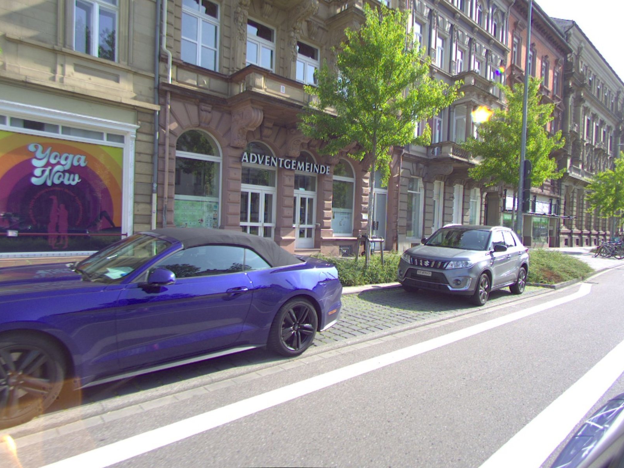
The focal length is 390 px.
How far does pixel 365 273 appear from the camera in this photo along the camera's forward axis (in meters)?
9.65

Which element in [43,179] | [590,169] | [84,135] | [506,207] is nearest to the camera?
[43,179]

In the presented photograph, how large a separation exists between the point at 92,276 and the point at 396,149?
1693 cm

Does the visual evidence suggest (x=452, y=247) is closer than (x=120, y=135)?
Yes

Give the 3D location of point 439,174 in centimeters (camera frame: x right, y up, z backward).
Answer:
(682, 311, -2129)

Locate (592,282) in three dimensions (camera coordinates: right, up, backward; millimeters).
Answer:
(8793, -1476, -12798)

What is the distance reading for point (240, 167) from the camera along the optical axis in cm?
1471

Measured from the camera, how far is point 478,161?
65.5 feet

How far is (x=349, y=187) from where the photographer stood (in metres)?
17.6

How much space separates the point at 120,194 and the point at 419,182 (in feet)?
49.5

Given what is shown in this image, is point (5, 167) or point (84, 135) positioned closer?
point (5, 167)

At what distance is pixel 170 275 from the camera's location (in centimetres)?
335

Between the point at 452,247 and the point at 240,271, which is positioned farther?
the point at 452,247

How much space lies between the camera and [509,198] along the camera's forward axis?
1093 inches

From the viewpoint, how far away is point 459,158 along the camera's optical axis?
65.8 ft

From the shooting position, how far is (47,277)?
124 inches

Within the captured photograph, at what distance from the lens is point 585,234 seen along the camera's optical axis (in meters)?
40.4

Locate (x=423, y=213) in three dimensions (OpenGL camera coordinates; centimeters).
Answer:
(586, 105, -2085)

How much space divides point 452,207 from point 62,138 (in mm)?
19753

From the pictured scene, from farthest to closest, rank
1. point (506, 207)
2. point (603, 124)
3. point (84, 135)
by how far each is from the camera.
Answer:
point (603, 124)
point (506, 207)
point (84, 135)

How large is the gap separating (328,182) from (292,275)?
1142 cm

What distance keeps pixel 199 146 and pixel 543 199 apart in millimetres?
27739

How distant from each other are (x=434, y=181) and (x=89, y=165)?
658 inches
